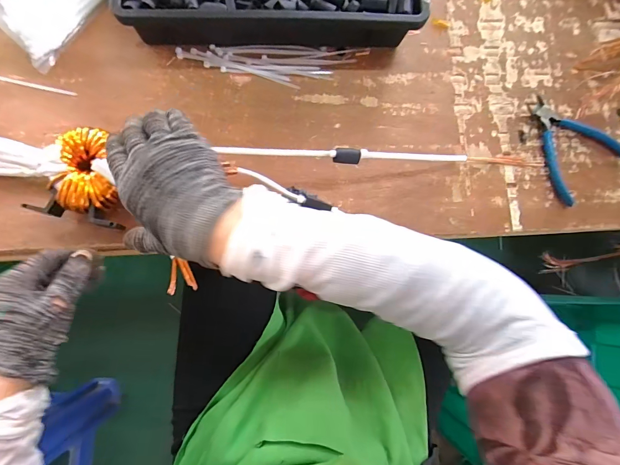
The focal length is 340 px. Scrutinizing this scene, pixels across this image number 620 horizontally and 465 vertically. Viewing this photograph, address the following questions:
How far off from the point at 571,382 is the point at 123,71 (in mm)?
547

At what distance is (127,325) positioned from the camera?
1.063 metres

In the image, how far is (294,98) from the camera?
45.3 cm

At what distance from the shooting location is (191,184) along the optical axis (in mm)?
250

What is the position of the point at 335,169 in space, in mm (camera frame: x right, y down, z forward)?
(32, -80, 442)

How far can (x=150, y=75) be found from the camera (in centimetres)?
43.6

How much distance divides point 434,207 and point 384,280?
245 mm

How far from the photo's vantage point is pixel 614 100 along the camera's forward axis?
1.633ft

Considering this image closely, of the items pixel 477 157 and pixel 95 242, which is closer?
pixel 95 242

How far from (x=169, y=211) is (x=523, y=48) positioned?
0.541m

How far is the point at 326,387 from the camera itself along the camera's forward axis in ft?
1.541

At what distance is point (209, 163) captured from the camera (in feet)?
0.863

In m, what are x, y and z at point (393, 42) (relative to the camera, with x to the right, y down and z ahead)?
(0.112, -0.258, 0.474)

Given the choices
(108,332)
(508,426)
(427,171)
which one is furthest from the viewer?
(108,332)

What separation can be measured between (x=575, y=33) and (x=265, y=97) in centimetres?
46.5

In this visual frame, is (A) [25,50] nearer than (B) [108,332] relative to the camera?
Yes

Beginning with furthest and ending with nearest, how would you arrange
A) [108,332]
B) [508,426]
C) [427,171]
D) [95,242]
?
[108,332] > [427,171] > [95,242] > [508,426]

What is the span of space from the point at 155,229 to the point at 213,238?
5.2cm

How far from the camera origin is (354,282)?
23.7 centimetres

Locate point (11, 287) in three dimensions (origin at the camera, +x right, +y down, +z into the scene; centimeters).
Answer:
(-26.8, 5.0, 28.9)

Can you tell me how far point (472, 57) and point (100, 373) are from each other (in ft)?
4.109

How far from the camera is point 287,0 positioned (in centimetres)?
41.9
